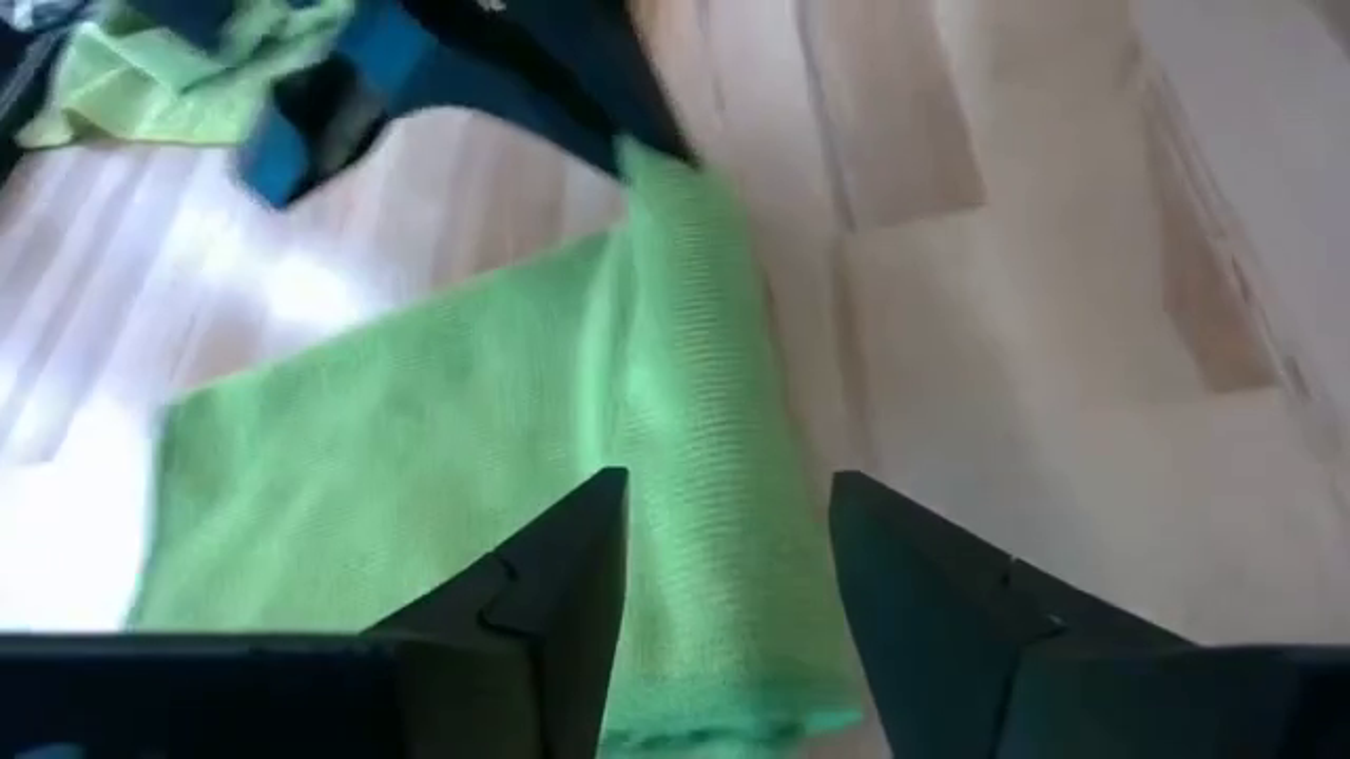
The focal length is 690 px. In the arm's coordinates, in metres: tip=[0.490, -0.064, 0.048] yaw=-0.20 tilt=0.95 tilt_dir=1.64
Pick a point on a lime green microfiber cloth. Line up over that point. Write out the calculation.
Lime green microfiber cloth: pixel (142, 87)
Going straight down, the gripper lands at: (786, 560)
Offset right in the picture: about -0.323 m
Offset up in the picture: about 0.284 m
Picture right, in the arm's axes = (cos(yaw), sin(yaw)) = (cos(-0.20), sin(-0.20)) = (0.980, -0.199)
Picture up, in the arm's axes = (-sin(yaw), cos(yaw)) = (0.199, 0.980)
Move = offset right * picture right + offset up * picture up = -0.323 * (0.980, -0.199) + 0.284 * (0.199, 0.980) = (-0.260, 0.343) m
Goal = tip + move = (0.490, -0.064) + (-0.260, 0.343) = (0.230, 0.279) m
Distance to move = sqrt((-0.260)^2 + 0.343^2) = 0.430 m
Lined up before moving (within 0.02 m)? 0.430 >= 0.02, so no
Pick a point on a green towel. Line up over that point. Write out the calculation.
Green towel: pixel (363, 460)
Going straight down, the gripper lands at: (786, 560)
Offset right in the picture: about -0.123 m
Offset up in the picture: about 0.044 m
Picture right, in the arm's axes = (cos(yaw), sin(yaw)) = (cos(-0.20), sin(-0.20)) = (0.980, -0.199)
Picture up, in the arm's axes = (-sin(yaw), cos(yaw)) = (0.199, 0.980)
Move = offset right * picture right + offset up * picture up = -0.123 * (0.980, -0.199) + 0.044 * (0.199, 0.980) = (-0.112, 0.068) m
Goal = tip + move = (0.490, -0.064) + (-0.112, 0.068) = (0.378, 0.004) m
Distance to move = sqrt((-0.112)^2 + 0.068^2) = 0.131 m
Lined up before moving (within 0.02 m)? 0.131 >= 0.02, so no
